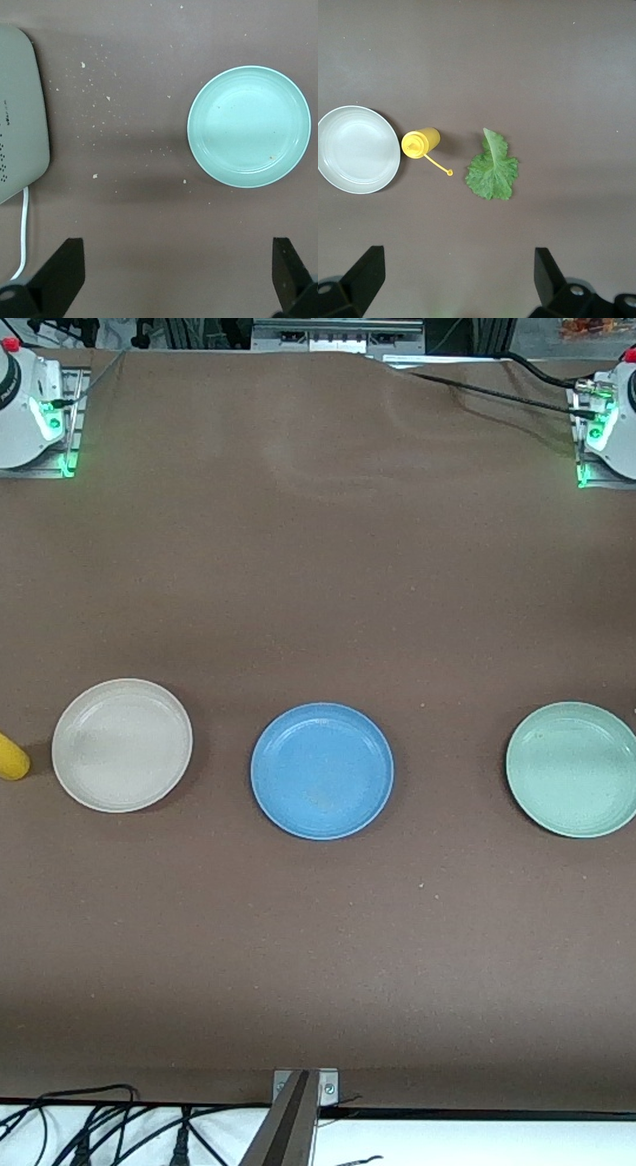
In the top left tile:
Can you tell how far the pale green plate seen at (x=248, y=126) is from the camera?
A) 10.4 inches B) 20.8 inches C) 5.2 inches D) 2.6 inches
B)
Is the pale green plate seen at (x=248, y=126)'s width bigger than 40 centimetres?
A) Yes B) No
B)
